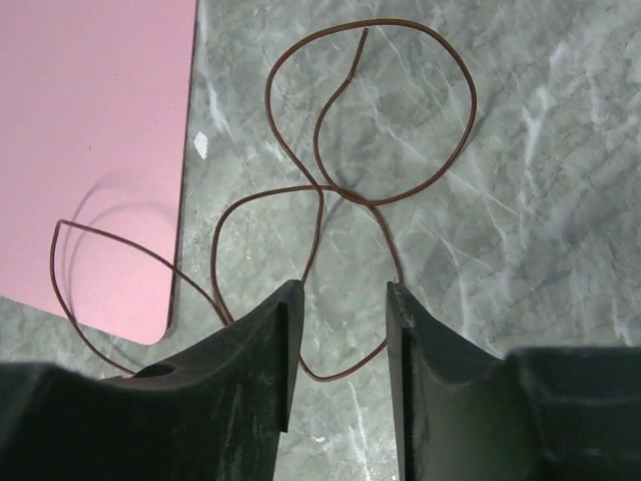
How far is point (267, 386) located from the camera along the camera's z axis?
9.9 centimetres

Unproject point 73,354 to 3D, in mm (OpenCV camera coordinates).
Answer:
(-136, 63, 252)

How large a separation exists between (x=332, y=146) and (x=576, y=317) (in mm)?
115

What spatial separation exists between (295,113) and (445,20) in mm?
67

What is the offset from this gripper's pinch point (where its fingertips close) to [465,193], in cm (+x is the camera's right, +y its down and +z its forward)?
(4.7, -3.6, 1.2)

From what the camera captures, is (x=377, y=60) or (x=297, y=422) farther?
(x=297, y=422)

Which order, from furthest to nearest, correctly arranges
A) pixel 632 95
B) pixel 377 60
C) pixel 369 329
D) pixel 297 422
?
pixel 297 422 → pixel 369 329 → pixel 377 60 → pixel 632 95

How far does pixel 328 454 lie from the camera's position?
0.204 m

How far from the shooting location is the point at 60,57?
0.217 m

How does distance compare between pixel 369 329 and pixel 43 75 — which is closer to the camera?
pixel 369 329

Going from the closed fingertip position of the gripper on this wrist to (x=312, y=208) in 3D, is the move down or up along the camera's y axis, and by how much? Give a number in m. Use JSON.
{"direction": "up", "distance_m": 0.031}

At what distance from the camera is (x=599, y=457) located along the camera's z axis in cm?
2.8

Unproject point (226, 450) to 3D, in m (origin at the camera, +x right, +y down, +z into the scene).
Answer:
(-0.015, 0.034, 0.071)

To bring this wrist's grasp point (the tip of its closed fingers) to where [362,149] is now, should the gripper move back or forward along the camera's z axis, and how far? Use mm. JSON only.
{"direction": "forward", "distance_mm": 24}

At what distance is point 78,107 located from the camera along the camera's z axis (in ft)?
0.716

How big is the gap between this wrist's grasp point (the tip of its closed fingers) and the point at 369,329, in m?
0.043

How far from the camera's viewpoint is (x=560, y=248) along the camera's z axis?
0.152m

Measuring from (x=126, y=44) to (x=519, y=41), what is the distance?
0.549 ft

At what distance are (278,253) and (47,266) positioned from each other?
0.447 ft

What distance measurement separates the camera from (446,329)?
0.095 meters

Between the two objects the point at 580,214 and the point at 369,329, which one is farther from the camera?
the point at 369,329

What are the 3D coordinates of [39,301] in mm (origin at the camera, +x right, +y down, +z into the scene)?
(-153, 33, 251)

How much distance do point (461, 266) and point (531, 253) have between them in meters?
0.026

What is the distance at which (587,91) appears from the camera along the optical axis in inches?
5.52

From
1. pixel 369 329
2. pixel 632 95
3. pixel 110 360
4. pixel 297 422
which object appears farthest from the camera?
pixel 110 360

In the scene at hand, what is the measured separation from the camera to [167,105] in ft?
0.657

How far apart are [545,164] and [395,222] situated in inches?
2.35
